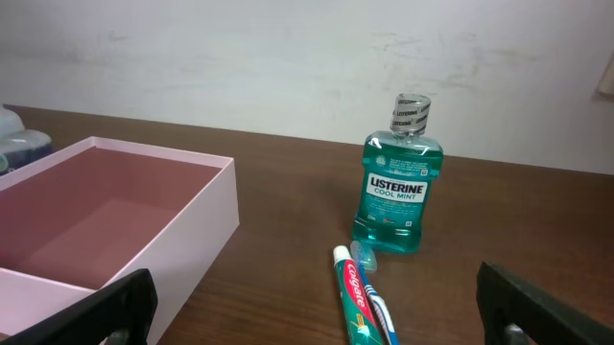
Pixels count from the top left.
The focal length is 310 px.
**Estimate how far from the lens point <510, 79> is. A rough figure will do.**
roughly 20 inches

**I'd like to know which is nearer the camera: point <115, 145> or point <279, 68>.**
point <115, 145>

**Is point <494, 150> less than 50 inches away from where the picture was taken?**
yes

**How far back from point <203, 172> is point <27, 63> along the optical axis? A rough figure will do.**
roughly 13 inches

